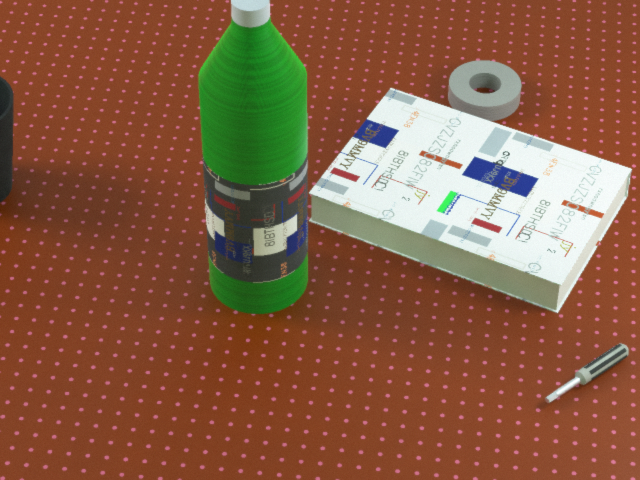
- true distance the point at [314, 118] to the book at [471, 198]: 0.21m
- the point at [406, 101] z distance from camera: 1.75m
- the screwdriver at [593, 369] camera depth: 1.54m
